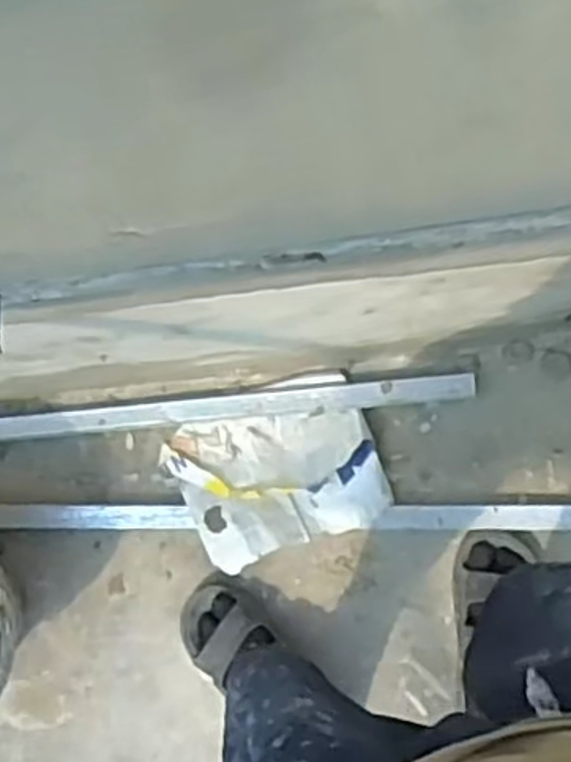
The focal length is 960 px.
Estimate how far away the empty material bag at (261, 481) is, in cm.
119.9
